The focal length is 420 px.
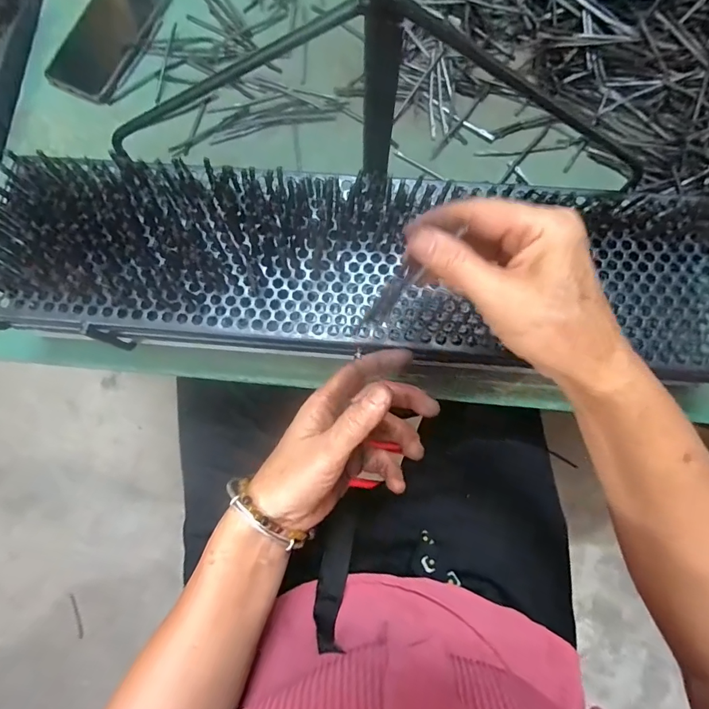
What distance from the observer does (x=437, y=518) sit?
41.4 cm

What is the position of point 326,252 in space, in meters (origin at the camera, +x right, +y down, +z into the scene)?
(-0.022, -0.082, 0.329)

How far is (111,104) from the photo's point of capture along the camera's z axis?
447 millimetres

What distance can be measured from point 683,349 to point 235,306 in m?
0.339

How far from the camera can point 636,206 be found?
0.321 meters

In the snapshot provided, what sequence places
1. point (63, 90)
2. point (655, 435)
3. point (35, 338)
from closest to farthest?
1. point (655, 435)
2. point (35, 338)
3. point (63, 90)

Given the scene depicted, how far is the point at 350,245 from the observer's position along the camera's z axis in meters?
0.329

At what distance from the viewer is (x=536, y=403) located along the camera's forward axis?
390 mm

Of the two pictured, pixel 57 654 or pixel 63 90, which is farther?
pixel 57 654

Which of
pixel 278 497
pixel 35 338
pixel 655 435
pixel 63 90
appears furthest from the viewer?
pixel 63 90

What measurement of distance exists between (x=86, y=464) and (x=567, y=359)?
44.17 inches

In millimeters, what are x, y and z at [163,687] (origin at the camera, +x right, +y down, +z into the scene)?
(-125, 216, 279)

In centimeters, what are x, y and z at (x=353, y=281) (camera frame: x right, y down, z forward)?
(-0.1, -5.9, 32.6)

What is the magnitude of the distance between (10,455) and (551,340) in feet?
4.172

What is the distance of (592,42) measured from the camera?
422 mm

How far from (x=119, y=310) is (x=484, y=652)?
37.5 centimetres

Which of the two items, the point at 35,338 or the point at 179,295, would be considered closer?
the point at 179,295

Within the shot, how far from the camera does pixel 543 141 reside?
43.1 centimetres

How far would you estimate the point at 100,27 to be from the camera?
1.481 feet

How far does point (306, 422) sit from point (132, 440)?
91.2cm

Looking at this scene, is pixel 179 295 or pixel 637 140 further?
pixel 637 140

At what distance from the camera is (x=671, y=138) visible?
421 millimetres

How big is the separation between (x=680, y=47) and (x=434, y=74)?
0.239 meters
